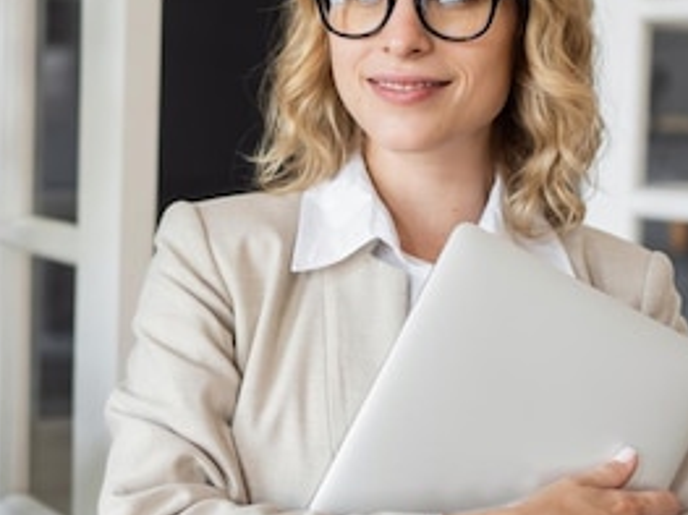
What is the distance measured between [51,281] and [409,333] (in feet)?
3.61

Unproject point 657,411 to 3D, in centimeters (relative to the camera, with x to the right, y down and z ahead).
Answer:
(25, 12, 126)

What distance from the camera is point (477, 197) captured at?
1423mm

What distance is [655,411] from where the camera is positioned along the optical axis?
126 centimetres

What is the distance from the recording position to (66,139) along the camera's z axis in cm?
222

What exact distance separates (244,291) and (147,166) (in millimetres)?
599

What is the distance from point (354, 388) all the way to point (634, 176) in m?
1.95

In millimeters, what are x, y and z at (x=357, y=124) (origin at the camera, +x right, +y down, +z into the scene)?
(12, -124, 1428)

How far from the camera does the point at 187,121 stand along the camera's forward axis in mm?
7294

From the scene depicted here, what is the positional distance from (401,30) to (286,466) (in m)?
0.37

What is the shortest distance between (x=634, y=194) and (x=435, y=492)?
1.98m

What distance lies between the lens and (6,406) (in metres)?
2.23

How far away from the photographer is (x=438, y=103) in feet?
4.23

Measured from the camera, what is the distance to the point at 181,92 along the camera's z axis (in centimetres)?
727

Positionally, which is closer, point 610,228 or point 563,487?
point 563,487

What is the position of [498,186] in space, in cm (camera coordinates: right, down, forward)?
(14, -6, 141)

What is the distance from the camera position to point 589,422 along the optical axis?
1245 mm

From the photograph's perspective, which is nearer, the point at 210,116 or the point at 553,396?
the point at 553,396

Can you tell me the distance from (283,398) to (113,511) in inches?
6.7

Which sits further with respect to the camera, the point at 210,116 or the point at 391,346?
the point at 210,116

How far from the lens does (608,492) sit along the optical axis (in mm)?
1229

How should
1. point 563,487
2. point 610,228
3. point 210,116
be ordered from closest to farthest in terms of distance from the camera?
point 563,487 → point 610,228 → point 210,116

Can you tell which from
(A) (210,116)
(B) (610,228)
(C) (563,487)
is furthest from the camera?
(A) (210,116)
